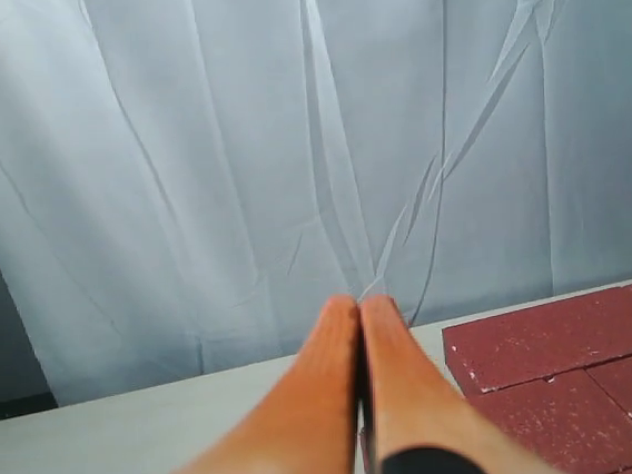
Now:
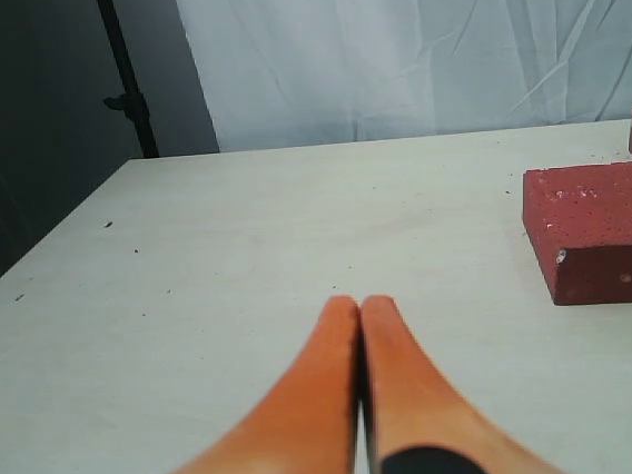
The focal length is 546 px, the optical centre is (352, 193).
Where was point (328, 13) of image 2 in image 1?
[163, 257]
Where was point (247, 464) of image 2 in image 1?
on the gripper
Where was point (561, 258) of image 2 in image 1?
out of view
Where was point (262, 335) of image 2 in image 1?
out of view
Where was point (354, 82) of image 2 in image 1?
[195, 313]
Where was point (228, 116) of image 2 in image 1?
[60, 361]
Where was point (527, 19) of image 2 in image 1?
[346, 245]
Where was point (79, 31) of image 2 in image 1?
out of view
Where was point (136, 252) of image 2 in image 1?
out of view
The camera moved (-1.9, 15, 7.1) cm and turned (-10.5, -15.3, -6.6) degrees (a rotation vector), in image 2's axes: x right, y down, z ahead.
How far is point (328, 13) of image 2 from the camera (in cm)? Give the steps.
In image 1: (163, 257)
Lens distortion: small
Corrected for the turn = (163, 257) rotated by (10.5, 15.3, 6.6) degrees = (316, 143)
Shift in y = 143 − 13 = 130 px
Pixels from centre = 143 − 193 = -50 px
Depth = (focal length × move down − pixels from centre × move ahead) ÷ shift = (546 × 15 − (-50) × 7.1) ÷ 130 = (8190 − (-355)) ÷ 130 = 8545 ÷ 130 = 65.7 cm
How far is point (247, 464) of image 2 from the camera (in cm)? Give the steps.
In image 1: it moves with the camera, so can't triangulate
Depth ≈ 6.1 cm
